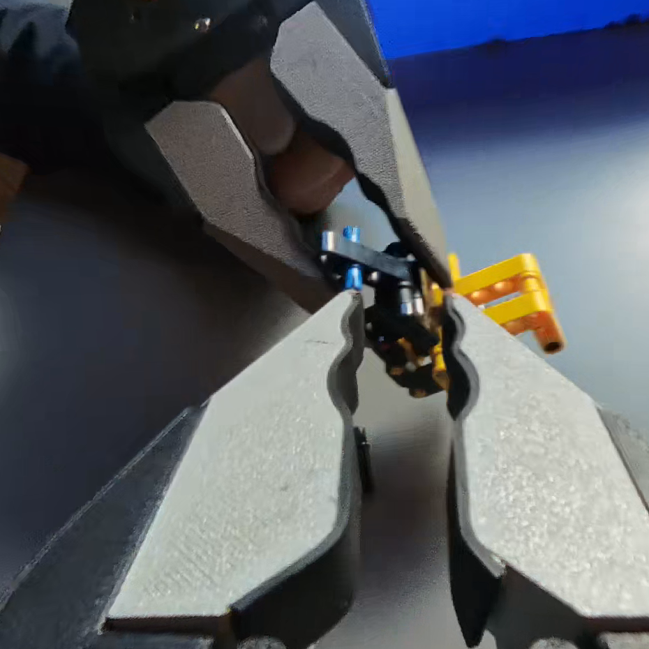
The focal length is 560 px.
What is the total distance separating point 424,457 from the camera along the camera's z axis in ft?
0.65

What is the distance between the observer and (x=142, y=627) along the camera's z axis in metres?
0.07

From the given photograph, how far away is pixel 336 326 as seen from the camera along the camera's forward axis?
0.386 ft

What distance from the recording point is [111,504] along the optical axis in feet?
0.27

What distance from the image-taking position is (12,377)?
0.897 feet

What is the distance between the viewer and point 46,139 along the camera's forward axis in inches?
14.40

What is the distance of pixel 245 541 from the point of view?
2.89 inches

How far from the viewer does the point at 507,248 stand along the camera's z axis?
0.836 ft
